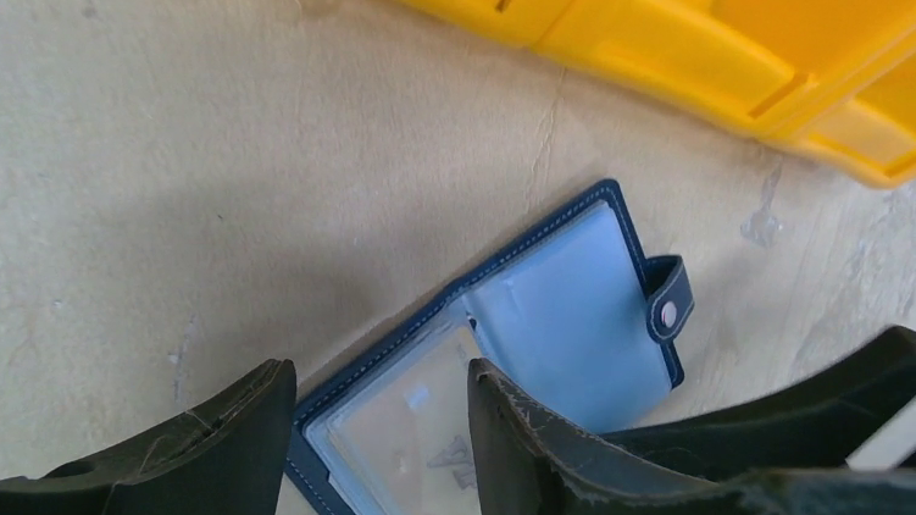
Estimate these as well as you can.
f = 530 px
Prompt: Looking down the gripper's axis, how far ahead of the tips is the card holder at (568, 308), in centimetres?
Response: 4.4

Prompt: Looking down the gripper's axis, how far ahead of the tips is the yellow plastic tray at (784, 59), in centimetres?
Response: 10.4

Prompt: What side-to-side motion aligns the claw with the yellow plastic tray, in centimetres? Use signs: + is right.
Response: 14.4

Prompt: How far left or right should I steer the arm to line up with the card holder, in centimetres? Positive means right.
Response: 6.9

